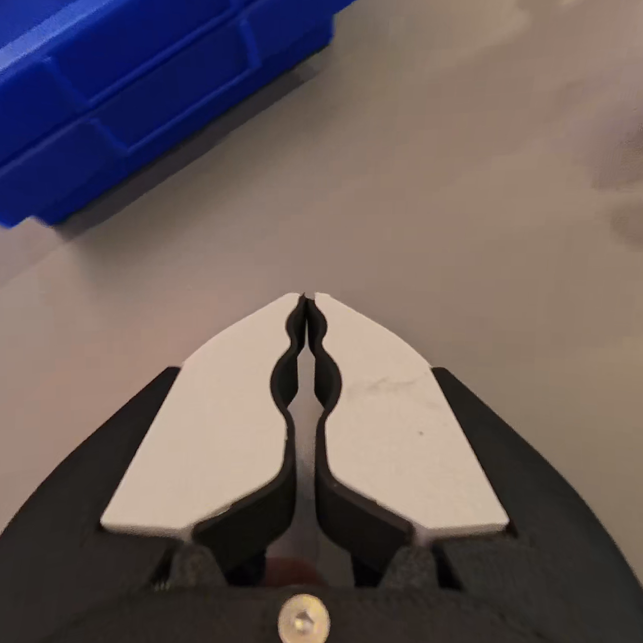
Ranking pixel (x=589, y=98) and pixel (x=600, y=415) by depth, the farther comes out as pixel (x=589, y=98).
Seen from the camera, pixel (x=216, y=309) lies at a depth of 18cm.
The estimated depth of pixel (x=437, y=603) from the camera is 5cm.
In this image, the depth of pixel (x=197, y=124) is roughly 22cm.
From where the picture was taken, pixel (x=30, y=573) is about 5cm away.
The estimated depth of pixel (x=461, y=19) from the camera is 23cm.
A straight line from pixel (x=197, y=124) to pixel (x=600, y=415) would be 22cm long.
